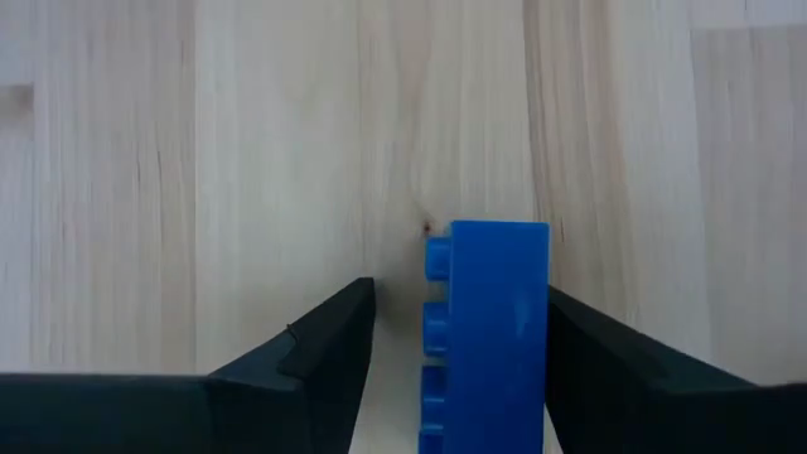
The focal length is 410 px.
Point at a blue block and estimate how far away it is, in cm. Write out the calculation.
Location: (483, 327)
Opposite edges: (424, 336), (545, 340)
Size in the image = √((545 - 424)² + (340 - 336)²) = 121 px
True size ≈ 2.4 cm
Depth = focal length × true size / size in the image = 410 × 2.4 / 121 = 8.1 cm
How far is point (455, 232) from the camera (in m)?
0.084
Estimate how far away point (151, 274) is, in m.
0.112
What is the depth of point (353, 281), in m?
0.106
